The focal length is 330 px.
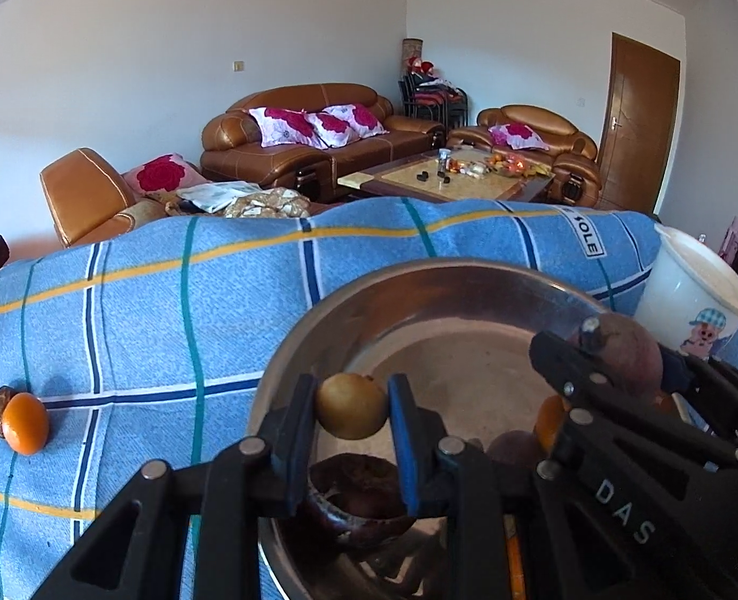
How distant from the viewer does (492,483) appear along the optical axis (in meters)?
0.062

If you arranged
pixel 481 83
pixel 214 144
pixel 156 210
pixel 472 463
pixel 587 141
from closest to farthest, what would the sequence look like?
1. pixel 472 463
2. pixel 156 210
3. pixel 214 144
4. pixel 587 141
5. pixel 481 83

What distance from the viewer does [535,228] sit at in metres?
0.221

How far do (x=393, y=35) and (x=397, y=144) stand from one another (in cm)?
209.0

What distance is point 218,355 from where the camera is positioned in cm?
17.4

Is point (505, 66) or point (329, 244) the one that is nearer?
point (329, 244)

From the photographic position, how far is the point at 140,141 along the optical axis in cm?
164.2

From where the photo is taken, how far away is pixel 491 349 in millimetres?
193

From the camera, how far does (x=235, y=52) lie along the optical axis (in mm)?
1868

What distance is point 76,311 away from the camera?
154 mm

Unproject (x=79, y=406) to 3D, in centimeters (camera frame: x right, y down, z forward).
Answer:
(-18.6, 6.9, 14.1)

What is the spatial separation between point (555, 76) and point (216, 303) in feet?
13.721

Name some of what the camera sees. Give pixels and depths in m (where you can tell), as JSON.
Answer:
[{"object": "blue checked cloth", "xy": [148, 311], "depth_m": 0.166}, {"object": "dark brown fruit", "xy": [356, 504], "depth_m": 0.093}, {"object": "orange persimmon", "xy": [25, 422]}, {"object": "wooden door", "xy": [634, 124]}, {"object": "small yellow-brown round fruit", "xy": [351, 406], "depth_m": 0.102}, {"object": "steel bowl", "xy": [415, 285], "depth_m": 0.190}]

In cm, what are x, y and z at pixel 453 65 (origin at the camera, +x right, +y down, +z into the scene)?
(109.4, -290.3, 321.2)

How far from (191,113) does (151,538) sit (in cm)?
263.5

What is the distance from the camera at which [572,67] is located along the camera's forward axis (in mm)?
2439

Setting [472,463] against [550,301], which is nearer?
[472,463]

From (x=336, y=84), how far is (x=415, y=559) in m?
3.338
